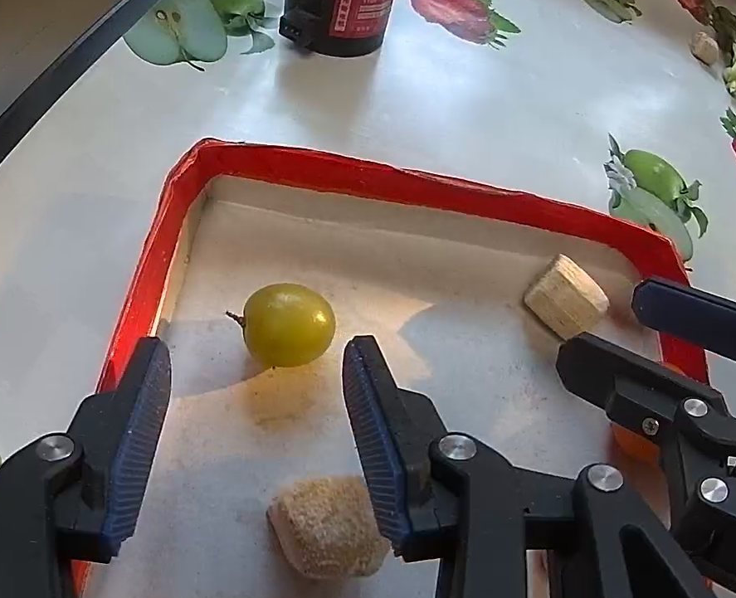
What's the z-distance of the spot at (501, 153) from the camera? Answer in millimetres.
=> About 235 mm.
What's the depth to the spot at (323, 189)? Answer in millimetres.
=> About 177 mm.
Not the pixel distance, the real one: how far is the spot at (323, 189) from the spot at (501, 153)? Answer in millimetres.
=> About 105 mm.
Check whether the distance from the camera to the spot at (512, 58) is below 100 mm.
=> No.
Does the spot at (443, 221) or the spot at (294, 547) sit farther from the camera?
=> The spot at (443, 221).
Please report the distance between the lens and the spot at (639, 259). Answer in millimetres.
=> About 201 mm.
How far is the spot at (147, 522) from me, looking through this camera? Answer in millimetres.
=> About 130 mm.
